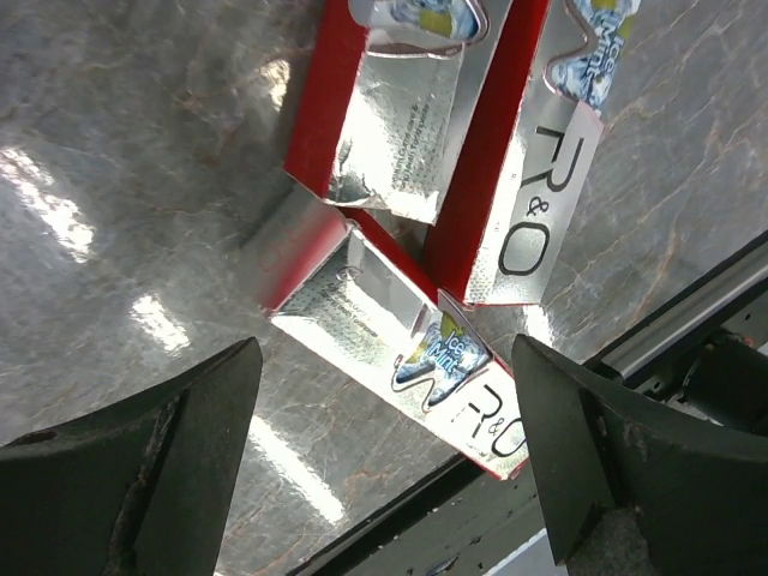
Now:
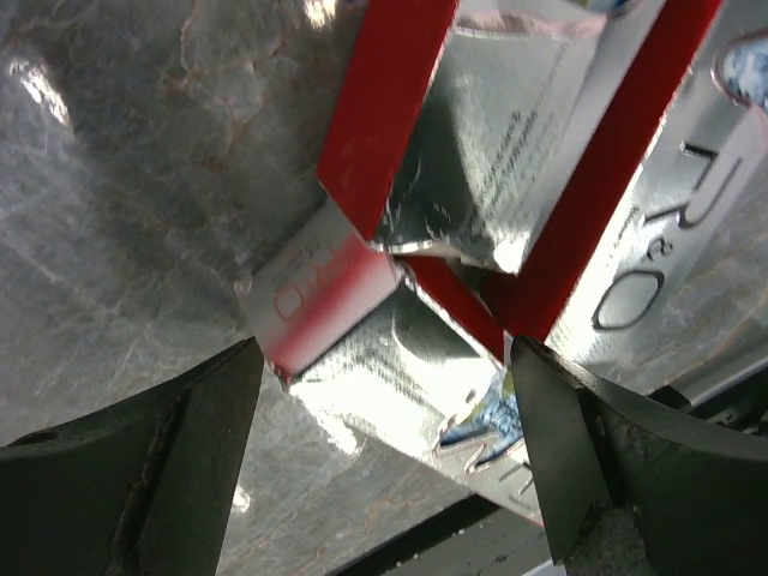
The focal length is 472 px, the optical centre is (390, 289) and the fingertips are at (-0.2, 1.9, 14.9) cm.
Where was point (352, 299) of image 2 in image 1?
[316, 249]
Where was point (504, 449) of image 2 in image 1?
[451, 389]
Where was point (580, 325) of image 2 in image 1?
[491, 271]
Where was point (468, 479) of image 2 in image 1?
[424, 418]
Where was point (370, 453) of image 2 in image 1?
[343, 419]
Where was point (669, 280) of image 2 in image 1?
[553, 232]
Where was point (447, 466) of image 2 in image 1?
[404, 401]
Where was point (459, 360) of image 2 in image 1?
[400, 299]
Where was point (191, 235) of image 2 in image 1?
[193, 217]
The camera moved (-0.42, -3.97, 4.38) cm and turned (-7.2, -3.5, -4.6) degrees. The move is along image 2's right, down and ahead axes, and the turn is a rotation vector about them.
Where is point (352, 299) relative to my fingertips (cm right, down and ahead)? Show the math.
Same point in image 1: (316, 249)
Lens distortion: small
Without the rotation = (316, 249) rotated by (7.2, 3.5, 4.6) degrees = (350, 184)
Disparity in y = 184 − 299 = -115 px
Pixels from centre = 184 − 289 = -105 px
Depth = (focal length × move down − pixels from centre × move ahead) / disparity = (472 × (-3.97) − (-105) × 4.38) / (-115) = (-1873.84 − (-459.9)) / (-115) = -1413.94 / (-115) = 12.3 cm
Right of the camera = (x − centre x) × depth / focal length = (352 − 390) × 12.3 / 472 = -1.0 cm
Down from the camera = (y − centre y) × depth / focal length = (299 − 289) × 12.3 / 472 = 0.3 cm
From the fingertips = (right, down, depth) − fingertips = (-1.0, 0.3, 12.3) − (-0.2, 1.9, 14.9) = (-0.8, -1.6, -2.6) cm
Would the fingertips close on that exact spot? no
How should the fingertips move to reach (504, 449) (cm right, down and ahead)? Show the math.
Same point in image 1: (451, 389)
Lens distortion: small
Without the rotation = (451, 389) rotated by (7.2, 3.5, 4.6) degrees = (473, 335)
Disparity in y = 335 − 449 = -114 px
Pixels from centre = 335 − 289 = 46 px
Depth = (focal length × move down − pixels from centre × move ahead) / disparity = (472 × (-3.97) − 46 × 4.38) / (-114) = (-1873.84 − 201.48) / (-114) = -2075.32 / (-114) = 18.2 cm
Right of the camera = (x − centre x) × depth / focal length = (504 − 390) × 18.2 / 472 = 4.4 cm
Down from the camera = (y − centre y) × depth / focal length = (449 − 289) × 18.2 / 472 = 6.2 cm
From the fingertips = (right, down, depth) − fingertips = (4.4, 6.2, 18.2) − (-0.2, 1.9, 14.9) = (4.6, 4.3, 3.3) cm
Would the fingertips close on that exact spot? no
